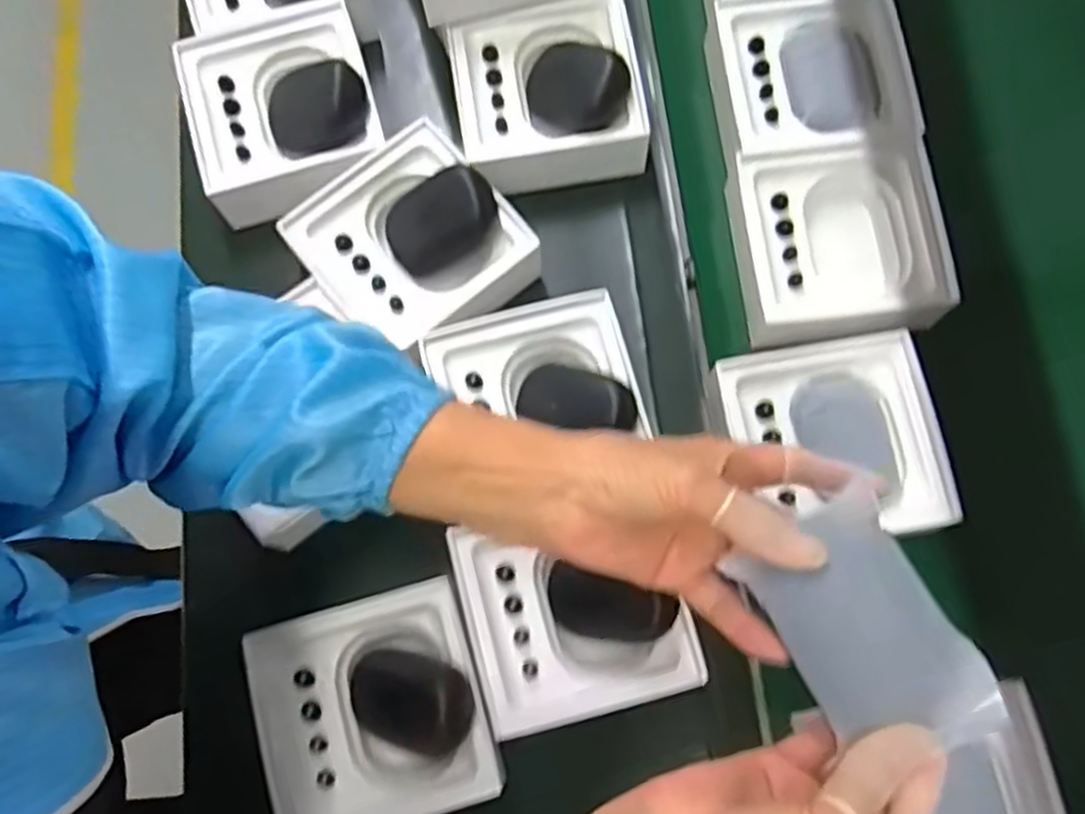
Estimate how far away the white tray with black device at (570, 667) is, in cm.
48.0
